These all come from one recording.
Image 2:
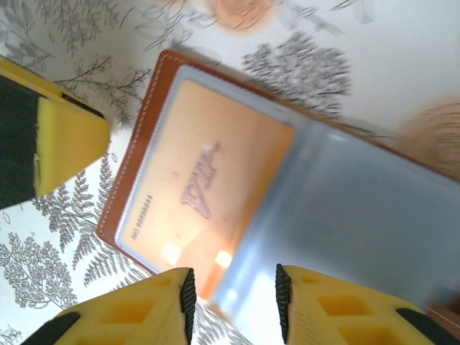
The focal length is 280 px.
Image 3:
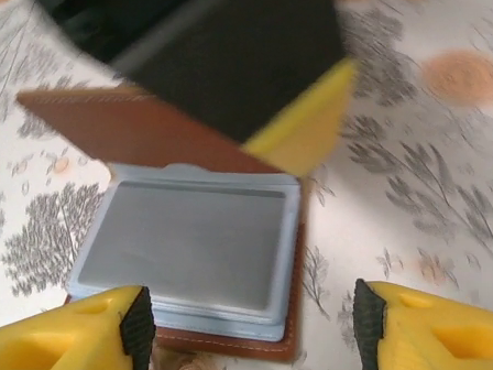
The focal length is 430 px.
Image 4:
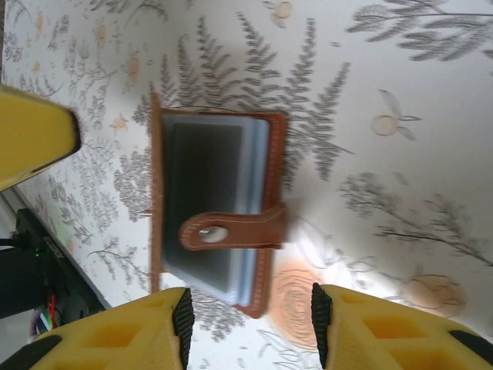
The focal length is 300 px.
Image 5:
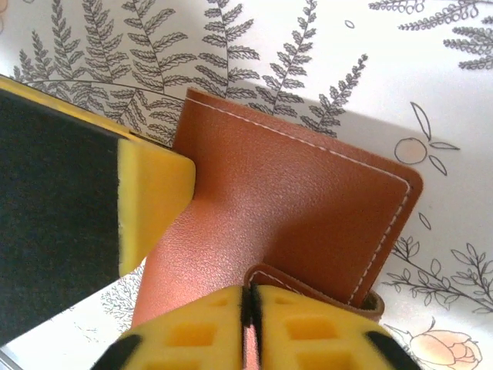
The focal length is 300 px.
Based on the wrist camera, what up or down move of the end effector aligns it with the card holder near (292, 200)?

Up 2.9 cm.

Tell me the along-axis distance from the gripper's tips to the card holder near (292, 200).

1.1 cm.

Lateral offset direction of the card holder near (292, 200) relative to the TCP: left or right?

Right.

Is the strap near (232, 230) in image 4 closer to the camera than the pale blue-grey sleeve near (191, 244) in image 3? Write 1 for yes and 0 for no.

1

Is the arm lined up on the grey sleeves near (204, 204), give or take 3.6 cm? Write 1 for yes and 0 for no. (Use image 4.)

1

